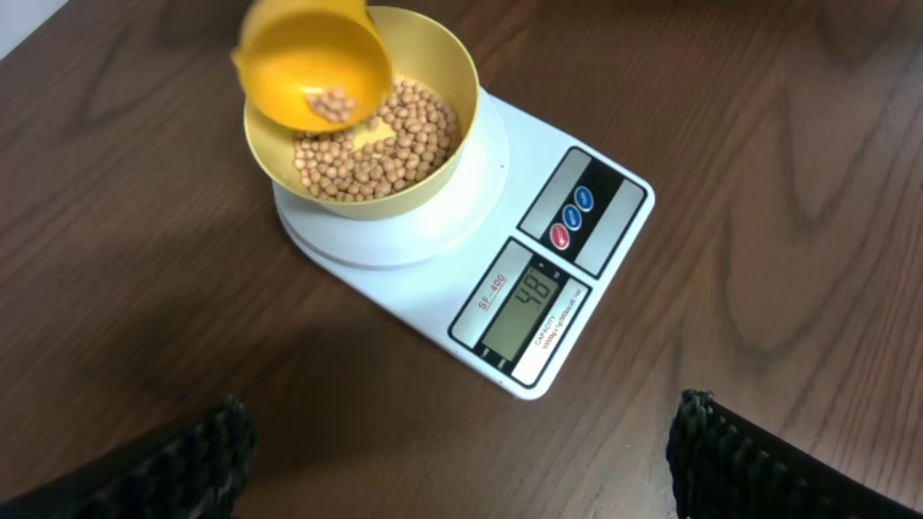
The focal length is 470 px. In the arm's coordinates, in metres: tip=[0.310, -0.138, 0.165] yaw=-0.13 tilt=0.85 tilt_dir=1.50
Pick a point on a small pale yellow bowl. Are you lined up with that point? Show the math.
Small pale yellow bowl: pixel (430, 58)
Where the gripper would land, going straight down: (481, 441)
Offset right in the picture: about -0.025 m
Offset up in the picture: about 0.199 m
Picture right, in the arm's axes = (cos(yaw), sin(yaw)) = (cos(-0.13), sin(-0.13)) = (0.992, -0.130)
Picture up, in the arm's axes = (-sin(yaw), cos(yaw)) = (0.130, 0.992)
Move = offset right * picture right + offset up * picture up = -0.025 * (0.992, -0.130) + 0.199 * (0.130, 0.992) = (0.001, 0.201) m
Goal = tip + move = (0.310, -0.138) + (0.001, 0.201) = (0.311, 0.063) m
Distance to move = sqrt(0.001^2 + 0.201^2) = 0.201 m
Lined up (within 0.02 m)? 0.201 >= 0.02, so no
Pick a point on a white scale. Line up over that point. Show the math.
White scale: pixel (488, 267)
Where the gripper would land, going straight down: (481, 441)
Offset right in the picture: about 0.005 m
Offset up in the picture: about 0.091 m
Picture right, in the arm's axes = (cos(yaw), sin(yaw)) = (cos(-0.13), sin(-0.13)) = (0.992, -0.130)
Picture up, in the arm's axes = (-sin(yaw), cos(yaw)) = (0.130, 0.992)
Move = offset right * picture right + offset up * picture up = 0.005 * (0.992, -0.130) + 0.091 * (0.130, 0.992) = (0.017, 0.090) m
Goal = tip + move = (0.310, -0.138) + (0.017, 0.090) = (0.327, -0.048) m
Distance to move = sqrt(0.017^2 + 0.090^2) = 0.092 m
Lined up to begin with (within 0.02 m)? 0.092 >= 0.02, so no
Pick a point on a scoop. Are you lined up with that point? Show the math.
Scoop: pixel (312, 51)
Where the gripper would land, going straight down: (481, 441)
Offset right in the picture: about -0.078 m
Offset up in the picture: about 0.173 m
Picture right, in the arm's axes = (cos(yaw), sin(yaw)) = (cos(-0.13), sin(-0.13)) = (0.992, -0.130)
Picture up, in the arm's axes = (-sin(yaw), cos(yaw)) = (0.130, 0.992)
Move = offset right * picture right + offset up * picture up = -0.078 * (0.992, -0.130) + 0.173 * (0.130, 0.992) = (-0.055, 0.182) m
Goal = tip + move = (0.310, -0.138) + (-0.055, 0.182) = (0.255, 0.044) m
Distance to move = sqrt((-0.055)^2 + 0.182^2) = 0.190 m
Lined up (within 0.02 m)? 0.190 >= 0.02, so no
